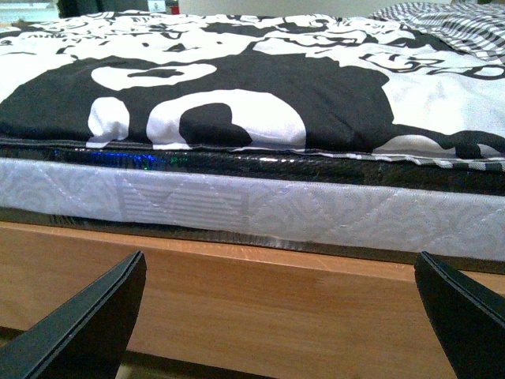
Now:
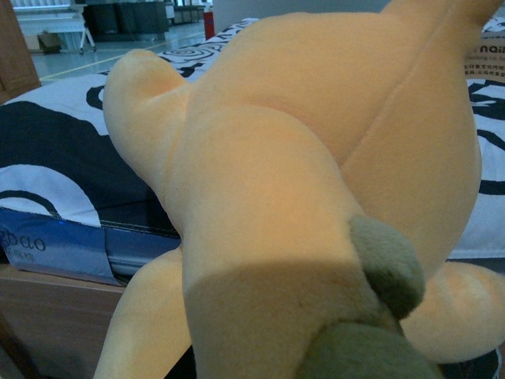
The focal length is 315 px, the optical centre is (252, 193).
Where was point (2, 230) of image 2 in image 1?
out of view
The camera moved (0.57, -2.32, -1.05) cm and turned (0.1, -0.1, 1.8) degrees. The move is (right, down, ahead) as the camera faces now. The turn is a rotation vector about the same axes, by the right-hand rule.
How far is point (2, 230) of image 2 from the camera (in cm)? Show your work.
In image 1: out of view, so can't triangulate
Depth ≈ 27.0 cm
